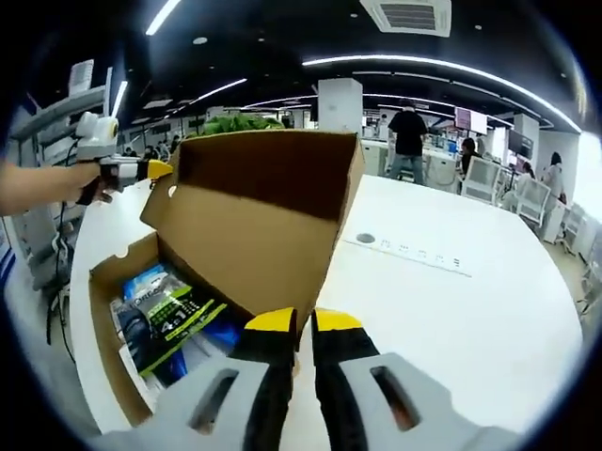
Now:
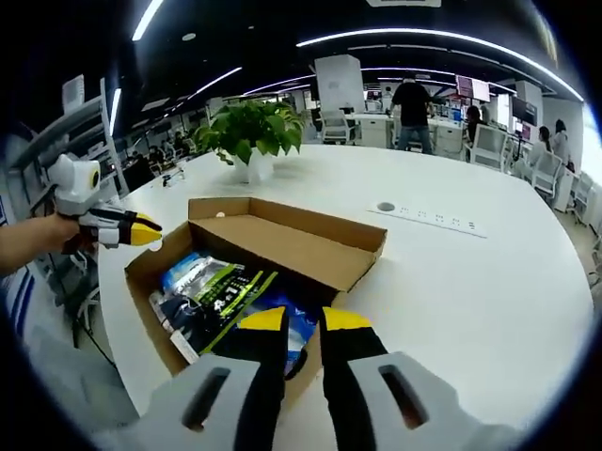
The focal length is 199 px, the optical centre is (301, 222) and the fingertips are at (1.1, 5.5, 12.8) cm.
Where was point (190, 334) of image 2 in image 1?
[135, 352]
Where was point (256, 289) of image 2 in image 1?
[202, 319]
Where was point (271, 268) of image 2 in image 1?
[220, 299]
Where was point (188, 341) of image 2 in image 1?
[133, 358]
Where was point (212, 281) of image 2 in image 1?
[166, 300]
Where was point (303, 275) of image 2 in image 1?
[248, 313]
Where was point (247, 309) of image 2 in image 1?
[193, 337]
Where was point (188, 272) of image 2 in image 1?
[149, 285]
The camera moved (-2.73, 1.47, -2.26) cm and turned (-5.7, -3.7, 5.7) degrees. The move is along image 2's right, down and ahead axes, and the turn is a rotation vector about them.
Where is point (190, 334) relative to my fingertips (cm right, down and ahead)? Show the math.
In image 1: (135, 352)
Lens distortion: too large to triangulate
Depth by eye ≈ 15.1 cm
Right of the camera ≈ -11.1 cm
Down from the camera ≈ 11.3 cm
Offset = (right, down, depth) − fingertips = (-11.1, 11.3, 15.1) − (1.1, 5.5, 12.8) = (-12.2, 5.8, 2.3) cm
Between the fingers? no
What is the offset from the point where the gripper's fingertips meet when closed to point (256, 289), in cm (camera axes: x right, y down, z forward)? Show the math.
In image 1: (202, 319)
Lens distortion: too large to triangulate
Depth by eye ≈ 19.1 cm
Right of the camera ≈ -4.6 cm
Down from the camera ≈ 7.0 cm
Offset = (right, down, depth) − fingertips = (-4.6, 7.0, 19.1) − (1.1, 5.5, 12.8) = (-5.7, 1.5, 6.3) cm
Between the fingers? no
